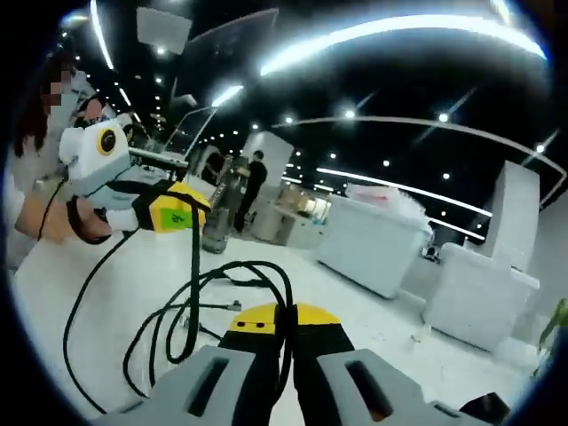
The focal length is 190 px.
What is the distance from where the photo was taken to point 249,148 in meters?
5.084

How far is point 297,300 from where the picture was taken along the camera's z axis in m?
0.367

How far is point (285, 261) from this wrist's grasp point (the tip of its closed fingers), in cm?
49.7

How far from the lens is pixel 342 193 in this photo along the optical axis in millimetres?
5164

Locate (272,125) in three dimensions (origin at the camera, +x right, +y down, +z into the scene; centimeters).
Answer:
(-55.7, -237.6, 467.8)

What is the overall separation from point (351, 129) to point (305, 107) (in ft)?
3.491

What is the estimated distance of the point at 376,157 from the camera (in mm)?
4151

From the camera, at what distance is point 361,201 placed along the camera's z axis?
72.9cm

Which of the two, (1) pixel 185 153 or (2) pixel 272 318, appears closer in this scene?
(2) pixel 272 318

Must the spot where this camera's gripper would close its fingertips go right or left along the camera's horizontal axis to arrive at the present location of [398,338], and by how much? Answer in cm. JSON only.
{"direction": "right", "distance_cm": 21.7}

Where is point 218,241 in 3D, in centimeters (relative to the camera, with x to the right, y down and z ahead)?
(-18.3, 7.1, 43.8)

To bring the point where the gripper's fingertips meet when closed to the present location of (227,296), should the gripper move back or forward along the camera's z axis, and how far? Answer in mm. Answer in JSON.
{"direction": "forward", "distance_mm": 154}

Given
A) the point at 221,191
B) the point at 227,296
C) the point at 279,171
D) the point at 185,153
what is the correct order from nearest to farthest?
the point at 227,296 → the point at 221,191 → the point at 185,153 → the point at 279,171

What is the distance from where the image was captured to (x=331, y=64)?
6.729 ft

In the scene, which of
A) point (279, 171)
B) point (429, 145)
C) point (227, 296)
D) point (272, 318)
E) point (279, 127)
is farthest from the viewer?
point (279, 171)

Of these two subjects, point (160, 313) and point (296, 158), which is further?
point (296, 158)

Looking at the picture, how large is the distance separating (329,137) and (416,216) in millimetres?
4221

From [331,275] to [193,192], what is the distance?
0.578 meters

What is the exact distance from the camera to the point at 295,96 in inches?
125.91

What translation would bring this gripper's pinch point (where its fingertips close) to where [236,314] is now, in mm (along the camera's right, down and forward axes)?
(-96, 97, 117)

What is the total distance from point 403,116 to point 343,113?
1.169 meters

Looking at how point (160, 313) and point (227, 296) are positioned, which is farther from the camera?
point (227, 296)

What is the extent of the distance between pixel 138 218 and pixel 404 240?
0.640m

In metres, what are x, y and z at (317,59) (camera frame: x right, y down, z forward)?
(0.362, -2.253, 2.058)

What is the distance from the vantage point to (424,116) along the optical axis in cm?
208.1

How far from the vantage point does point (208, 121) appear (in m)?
0.572

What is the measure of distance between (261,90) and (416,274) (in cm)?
410.2
